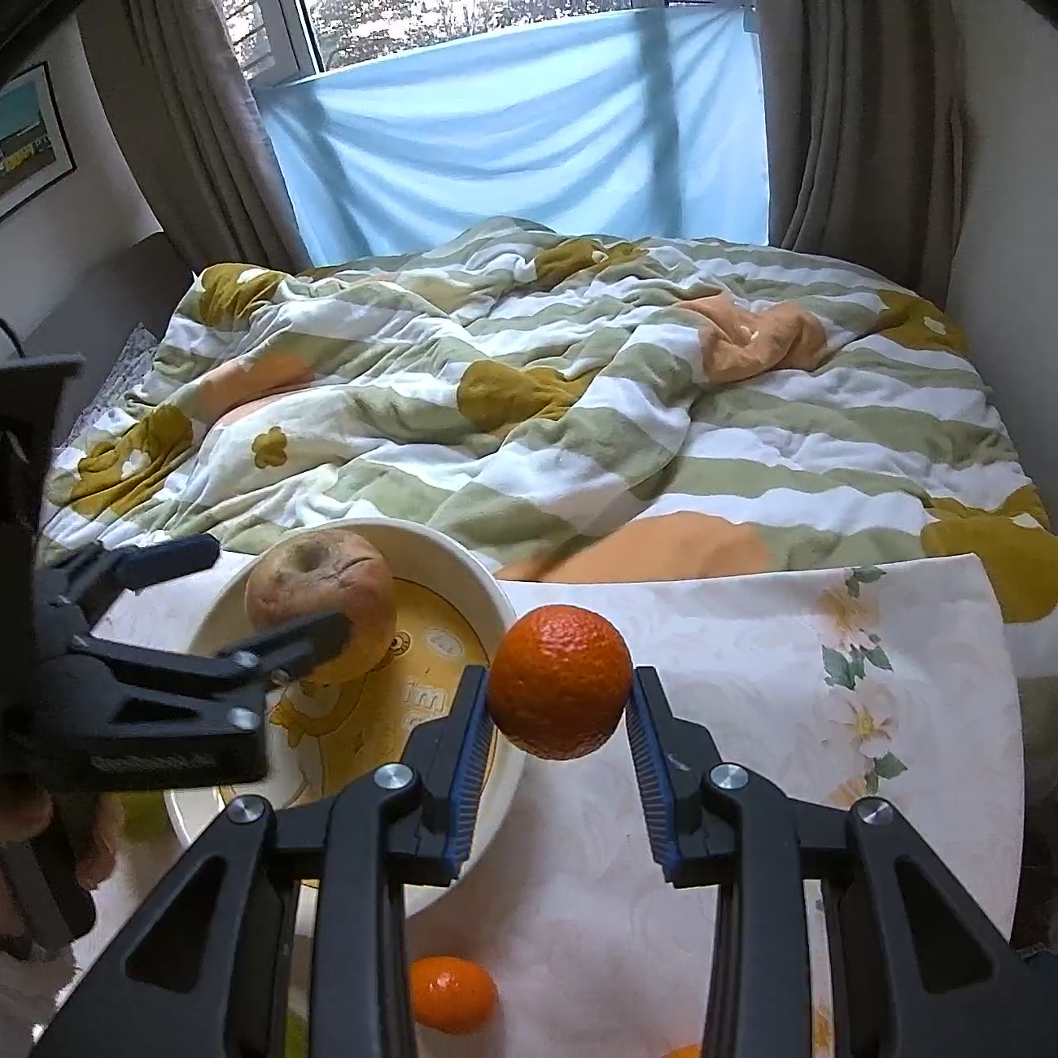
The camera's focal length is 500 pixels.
the small orange fruit near [561, 666] breadth ... 3 centimeters
range the striped flowered quilt near [588, 409] to the bowl near [326, 736] ... 40 centimeters
the small orange fruit near [561, 666] distance from viewpoint ... 10 centimeters
the striped flowered quilt near [588, 409] depth estimate ... 50 centimeters
depth at the bowl near [326, 736] ... 21 centimeters
